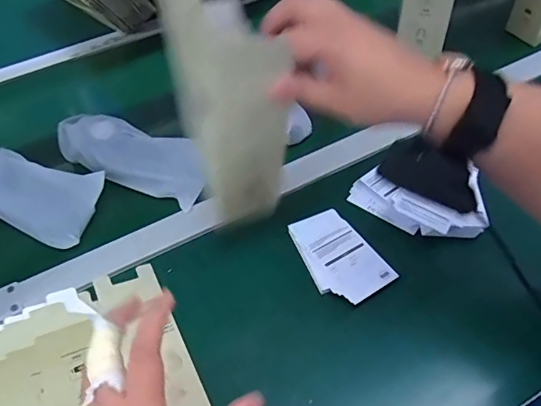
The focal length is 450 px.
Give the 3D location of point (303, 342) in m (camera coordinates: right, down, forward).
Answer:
(0.031, 0.129, 0.417)

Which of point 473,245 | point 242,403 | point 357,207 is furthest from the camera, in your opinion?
point 357,207

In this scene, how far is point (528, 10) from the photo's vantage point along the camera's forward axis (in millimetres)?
677

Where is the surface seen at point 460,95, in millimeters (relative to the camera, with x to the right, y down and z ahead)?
(122, -69, 292)

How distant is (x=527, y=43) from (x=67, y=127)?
66.6 centimetres

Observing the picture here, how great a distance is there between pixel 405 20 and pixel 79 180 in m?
0.449

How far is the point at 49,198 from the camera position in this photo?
1.661ft

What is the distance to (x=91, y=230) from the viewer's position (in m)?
0.535

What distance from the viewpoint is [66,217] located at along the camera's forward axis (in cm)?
50.3

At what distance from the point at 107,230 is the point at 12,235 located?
109 mm

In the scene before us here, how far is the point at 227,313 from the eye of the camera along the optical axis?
1.439 ft

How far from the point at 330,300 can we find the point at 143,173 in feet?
0.866

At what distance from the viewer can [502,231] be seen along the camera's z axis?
0.451 m

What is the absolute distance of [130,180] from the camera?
1.782 feet

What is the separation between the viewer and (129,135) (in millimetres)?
547

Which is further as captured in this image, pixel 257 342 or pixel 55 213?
pixel 55 213

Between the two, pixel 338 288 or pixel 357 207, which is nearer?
pixel 338 288

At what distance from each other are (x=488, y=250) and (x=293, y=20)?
1.011 feet

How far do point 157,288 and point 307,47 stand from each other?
0.280 m

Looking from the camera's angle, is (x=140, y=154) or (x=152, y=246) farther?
(x=140, y=154)

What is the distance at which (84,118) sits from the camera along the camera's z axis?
0.544 metres

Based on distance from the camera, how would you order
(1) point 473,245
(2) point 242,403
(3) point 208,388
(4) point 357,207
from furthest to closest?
(4) point 357,207 → (1) point 473,245 → (3) point 208,388 → (2) point 242,403

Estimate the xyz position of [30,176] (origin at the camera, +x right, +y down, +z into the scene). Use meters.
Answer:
(-0.274, -0.030, 0.517)
